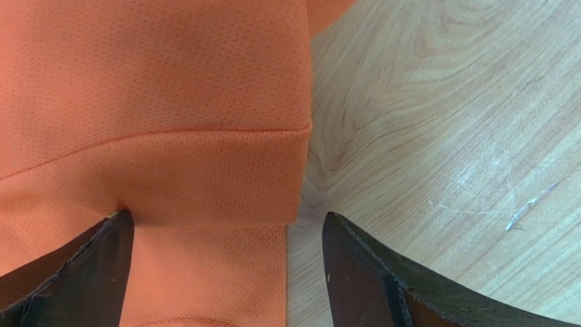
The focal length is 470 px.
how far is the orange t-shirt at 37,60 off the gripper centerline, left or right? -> 5.6 centimetres to the left
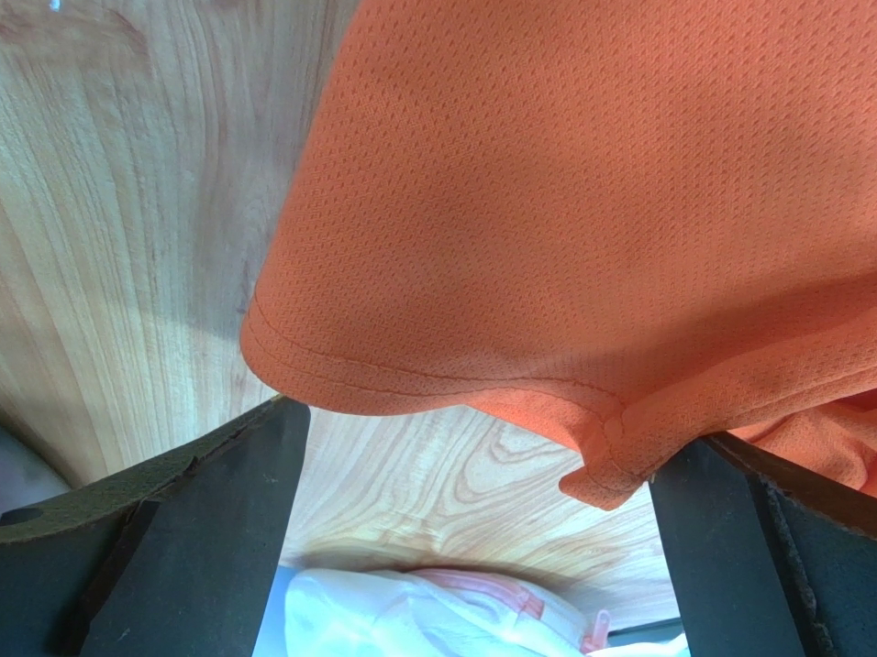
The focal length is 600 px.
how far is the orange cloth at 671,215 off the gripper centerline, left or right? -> 3.3 centimetres to the right
